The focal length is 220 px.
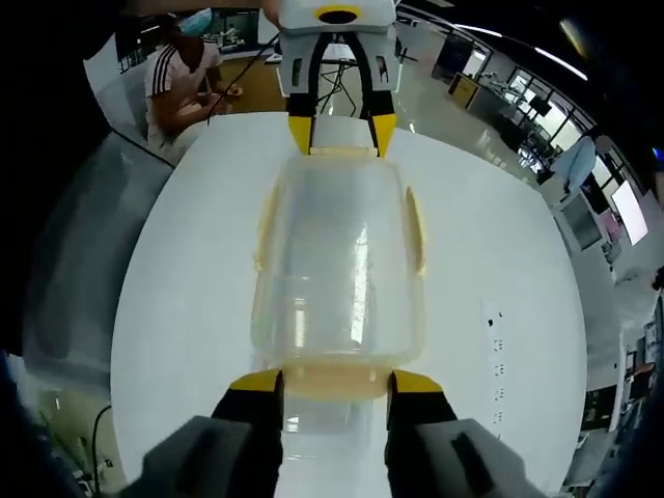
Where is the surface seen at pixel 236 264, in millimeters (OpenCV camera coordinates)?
(-127, -2, 265)

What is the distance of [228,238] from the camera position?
27.9 cm

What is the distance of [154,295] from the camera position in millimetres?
226

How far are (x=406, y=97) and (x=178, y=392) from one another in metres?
3.687

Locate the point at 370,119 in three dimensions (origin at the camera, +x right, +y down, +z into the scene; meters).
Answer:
(0.032, -0.126, 0.157)

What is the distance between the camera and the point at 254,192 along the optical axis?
31.9cm

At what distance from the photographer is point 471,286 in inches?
11.88

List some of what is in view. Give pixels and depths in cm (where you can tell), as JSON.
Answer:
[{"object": "small printed strip", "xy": [496, 353], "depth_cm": 25.8}, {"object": "round white table", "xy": [187, 311], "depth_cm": 22.8}, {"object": "grey chair", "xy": [73, 259]}, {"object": "person", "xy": [182, 83]}]

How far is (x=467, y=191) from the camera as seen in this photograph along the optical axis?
40.8cm

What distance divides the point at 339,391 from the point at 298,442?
0.530 feet

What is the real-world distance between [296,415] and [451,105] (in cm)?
459.0

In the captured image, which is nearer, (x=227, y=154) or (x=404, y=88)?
(x=227, y=154)

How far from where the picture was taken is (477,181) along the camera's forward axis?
0.441 meters

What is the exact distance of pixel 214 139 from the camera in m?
0.375

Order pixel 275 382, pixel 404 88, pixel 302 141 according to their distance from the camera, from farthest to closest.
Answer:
pixel 404 88 > pixel 302 141 > pixel 275 382

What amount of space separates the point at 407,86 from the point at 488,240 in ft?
13.205

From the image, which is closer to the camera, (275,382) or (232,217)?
(275,382)

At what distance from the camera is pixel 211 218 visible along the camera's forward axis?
0.289 meters
